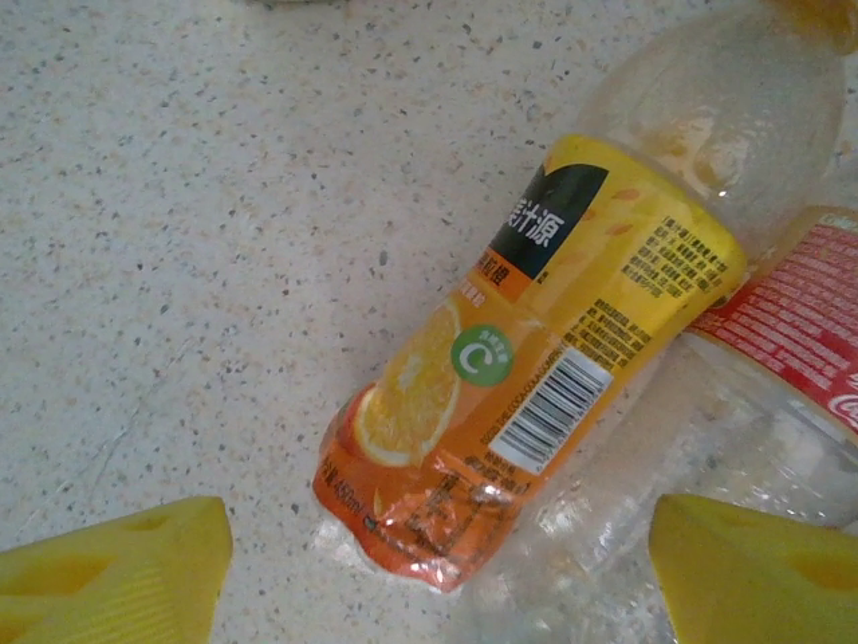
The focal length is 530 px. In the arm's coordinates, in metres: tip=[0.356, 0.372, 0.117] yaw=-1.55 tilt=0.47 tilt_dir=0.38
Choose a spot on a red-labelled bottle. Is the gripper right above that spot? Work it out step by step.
Red-labelled bottle: pixel (792, 315)
Going straight down, the gripper lands at: (466, 460)
Offset right in the image ≈ 0.079 m
Offset up in the image ≈ 0.036 m
Image right, in the arm's axes = (cos(yaw), sin(yaw)) = (cos(-1.55), sin(-1.55)) = (0.021, -1.000)
Image up, in the arm's axes = (-sin(yaw), cos(yaw)) = (1.000, 0.021)
Move = offset right × image right + offset up × image up = 0.079 × (0.021, -1.000) + 0.036 × (1.000, 0.021) = (0.038, -0.078) m
Target = tip + move = (0.356, 0.372) + (0.038, -0.078) = (0.394, 0.294) m
Distance to move = √(0.038² + (-0.078)²) = 0.087 m
Lined up (within 0.02 m)? 0.087 ≥ 0.02, so no
